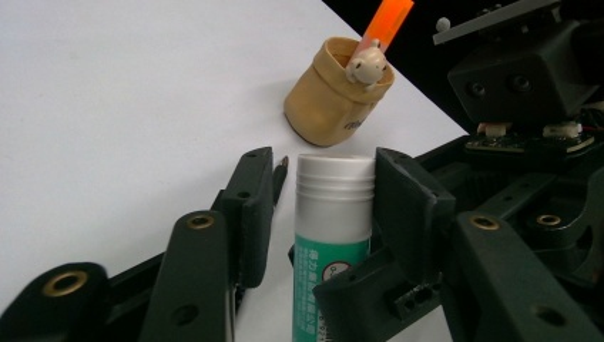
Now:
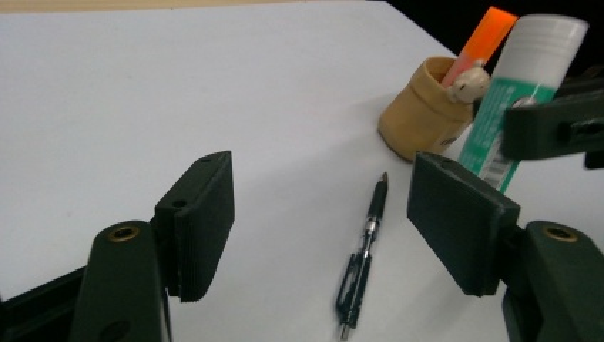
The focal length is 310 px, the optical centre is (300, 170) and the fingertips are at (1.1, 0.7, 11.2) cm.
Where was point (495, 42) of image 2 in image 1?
[394, 24]
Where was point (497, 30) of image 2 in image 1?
[396, 14]
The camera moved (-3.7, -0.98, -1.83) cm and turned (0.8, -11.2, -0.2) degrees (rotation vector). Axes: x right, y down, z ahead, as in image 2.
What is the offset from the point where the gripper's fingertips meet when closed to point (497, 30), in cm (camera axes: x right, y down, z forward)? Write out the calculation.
Match in image 1: (396, 14)
Lens distortion: small, but the shift is too small to rely on once the turn is undone
Estimated depth ≈ 25.9 cm
Right of the camera ≈ 16.7 cm
Down from the camera ≈ -11.8 cm
From the fingertips = (right, down, depth) - fingertips = (16.7, -11.8, 25.9) - (1.1, 0.7, 11.2) = (15.6, -12.5, 14.7) cm
Between the fingers? no
